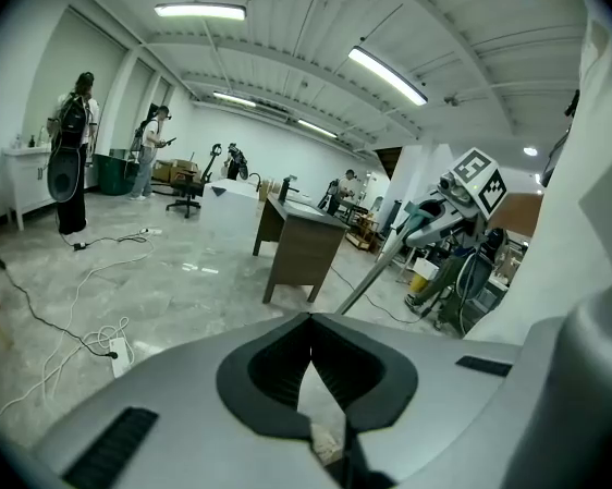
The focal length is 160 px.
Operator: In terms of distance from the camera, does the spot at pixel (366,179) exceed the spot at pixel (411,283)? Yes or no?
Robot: yes
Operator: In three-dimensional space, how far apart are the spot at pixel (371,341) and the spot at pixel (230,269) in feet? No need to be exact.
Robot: That's roughly 5ft.
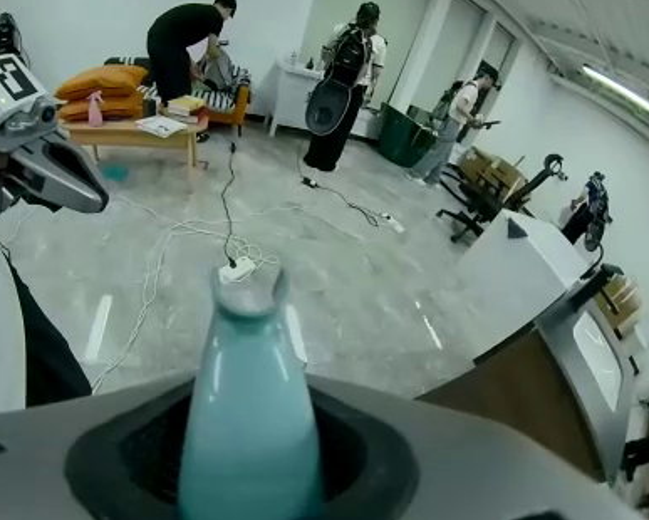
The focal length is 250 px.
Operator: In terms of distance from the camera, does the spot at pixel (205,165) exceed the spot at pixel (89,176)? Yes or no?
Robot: yes
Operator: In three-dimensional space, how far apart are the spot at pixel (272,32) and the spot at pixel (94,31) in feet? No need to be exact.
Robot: That's roughly 6ft.
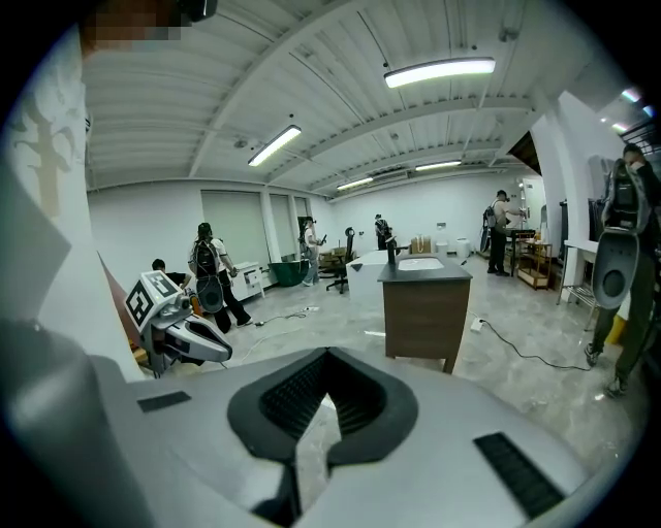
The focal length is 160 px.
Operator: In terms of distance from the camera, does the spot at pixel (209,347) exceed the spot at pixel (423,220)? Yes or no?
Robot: no
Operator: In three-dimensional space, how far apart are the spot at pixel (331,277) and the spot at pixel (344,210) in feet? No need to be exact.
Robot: That's roughly 10ft.
